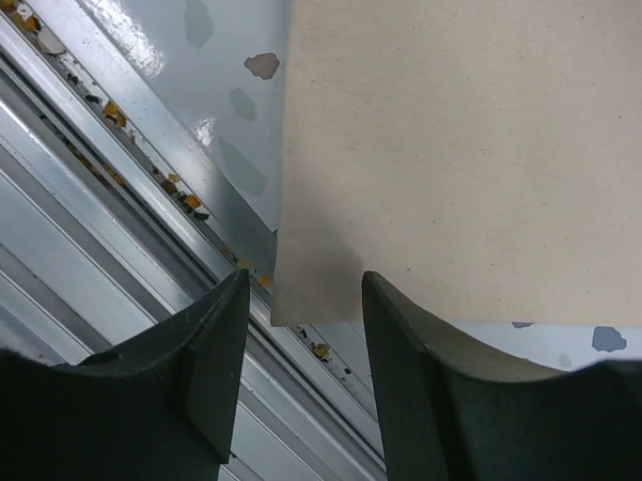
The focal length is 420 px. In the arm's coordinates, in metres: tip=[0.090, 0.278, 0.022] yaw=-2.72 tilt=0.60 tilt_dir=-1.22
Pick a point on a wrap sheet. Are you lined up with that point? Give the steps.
Wrap sheet: at (463, 120)
Spot straight below the gripper: (303, 270)
Offset right in the image ≈ 0.057 m
Offset up in the image ≈ 0.056 m
Image right, in the arm's axes = (cos(yaw), sin(yaw)) = (cos(-2.72), sin(-2.72)) = (-0.912, -0.409)
Image up, in the arm's axes = (-sin(yaw), cos(yaw)) = (0.409, -0.912)
Move = offset right × image right + offset up × image up = 0.057 × (-0.912, -0.409) + 0.056 × (0.409, -0.912) = (-0.029, -0.074) m
Goal = tip + move = (0.090, 0.278) + (-0.029, -0.074) = (0.061, 0.204) m
Length of the move = √((-0.029)² + (-0.074)²) = 0.079 m
Lined up (within 0.02 m)? 0.079 ≥ 0.02, so no
